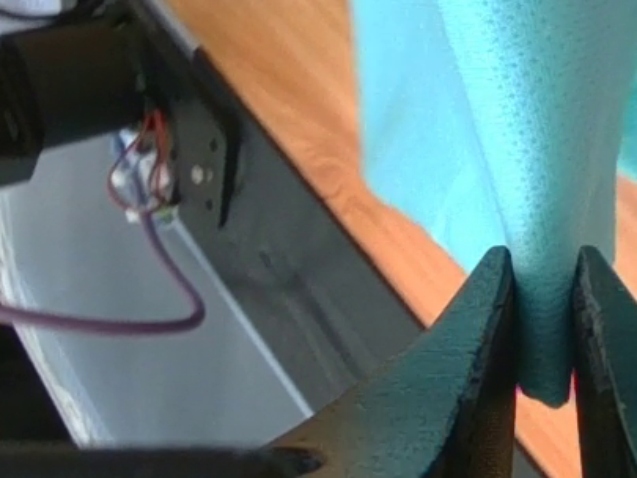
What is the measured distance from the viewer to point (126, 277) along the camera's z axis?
73.8 centimetres

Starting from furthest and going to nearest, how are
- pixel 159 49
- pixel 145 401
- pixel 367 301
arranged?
pixel 145 401, pixel 159 49, pixel 367 301

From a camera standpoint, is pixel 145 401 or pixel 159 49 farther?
pixel 145 401

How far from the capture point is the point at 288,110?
0.455 meters

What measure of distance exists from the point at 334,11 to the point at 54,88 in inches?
7.41

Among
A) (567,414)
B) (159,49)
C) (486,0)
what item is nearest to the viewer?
(486,0)

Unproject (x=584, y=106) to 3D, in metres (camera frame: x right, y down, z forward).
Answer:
(0.034, -0.017, 0.127)

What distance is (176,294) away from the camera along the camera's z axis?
0.654 m

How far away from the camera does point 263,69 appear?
0.465m

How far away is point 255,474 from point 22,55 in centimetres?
51.3

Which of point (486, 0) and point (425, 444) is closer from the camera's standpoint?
point (425, 444)

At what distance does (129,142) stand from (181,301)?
99mm

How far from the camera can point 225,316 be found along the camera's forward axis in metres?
0.586

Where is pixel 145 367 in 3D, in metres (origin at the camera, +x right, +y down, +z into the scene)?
(-0.113, 0.086, 0.755)

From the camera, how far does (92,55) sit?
537mm

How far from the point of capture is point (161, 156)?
575 mm

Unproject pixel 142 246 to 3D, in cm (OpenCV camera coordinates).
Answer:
(-10.6, 0.2, 68.3)

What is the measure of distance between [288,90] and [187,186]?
0.424 ft

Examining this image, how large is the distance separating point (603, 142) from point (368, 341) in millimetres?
322

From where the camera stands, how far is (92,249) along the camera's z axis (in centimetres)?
79.1

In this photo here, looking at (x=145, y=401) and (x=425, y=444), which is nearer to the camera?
(x=425, y=444)

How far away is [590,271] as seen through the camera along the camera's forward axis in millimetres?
123

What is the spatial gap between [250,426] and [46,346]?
18.41 inches
